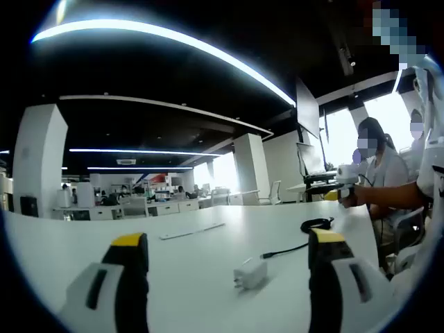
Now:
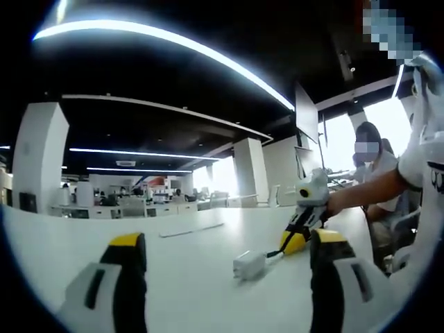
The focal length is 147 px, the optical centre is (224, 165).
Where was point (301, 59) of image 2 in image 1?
[300, 53]
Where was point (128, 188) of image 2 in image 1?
[129, 186]
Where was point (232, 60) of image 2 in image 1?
[231, 56]
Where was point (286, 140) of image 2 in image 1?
[287, 135]
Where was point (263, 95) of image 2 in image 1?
[263, 90]
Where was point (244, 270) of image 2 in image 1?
[246, 279]
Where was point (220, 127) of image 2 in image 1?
[220, 123]
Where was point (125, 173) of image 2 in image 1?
[125, 172]
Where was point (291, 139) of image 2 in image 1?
[291, 134]
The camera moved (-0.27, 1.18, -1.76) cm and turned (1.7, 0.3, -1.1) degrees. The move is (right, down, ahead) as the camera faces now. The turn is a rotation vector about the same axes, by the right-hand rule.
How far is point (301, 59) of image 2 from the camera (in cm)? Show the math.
Match in image 1: (300, 53)
Lens distortion: too large to triangulate
Estimated depth ≈ 196.9 cm
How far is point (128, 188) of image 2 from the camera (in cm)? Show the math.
Match in image 1: (129, 186)
Lens distortion: too large to triangulate
Estimated depth ≈ 588.8 cm
